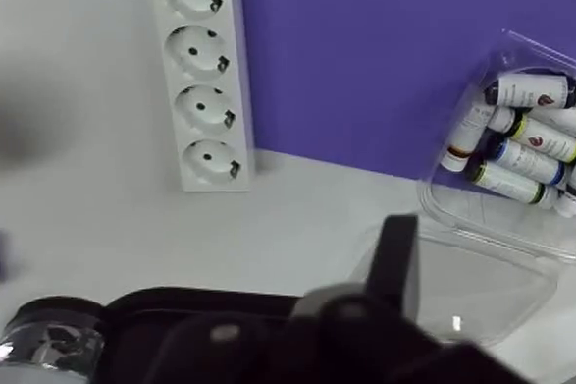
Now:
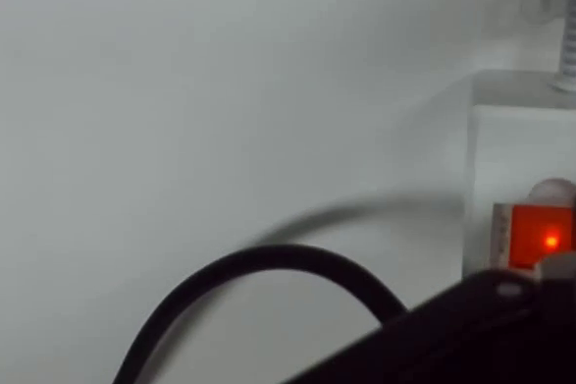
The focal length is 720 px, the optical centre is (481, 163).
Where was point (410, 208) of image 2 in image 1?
out of view
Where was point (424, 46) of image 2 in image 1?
out of view
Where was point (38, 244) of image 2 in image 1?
out of view
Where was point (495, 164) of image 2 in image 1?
out of view
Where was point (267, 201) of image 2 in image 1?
out of view
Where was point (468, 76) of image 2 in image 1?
out of view
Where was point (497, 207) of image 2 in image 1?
out of view
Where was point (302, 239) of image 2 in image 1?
out of view
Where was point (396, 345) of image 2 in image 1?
on the gripper
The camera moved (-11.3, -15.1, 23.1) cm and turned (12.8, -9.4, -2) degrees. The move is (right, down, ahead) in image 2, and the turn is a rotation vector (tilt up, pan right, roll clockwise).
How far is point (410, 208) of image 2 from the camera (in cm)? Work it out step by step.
Same point in image 1: out of view, so can't triangulate
Estimated depth: about 23.8 cm
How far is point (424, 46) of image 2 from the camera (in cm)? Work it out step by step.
Same point in image 1: out of view, so can't triangulate
Estimated depth: about 21.8 cm
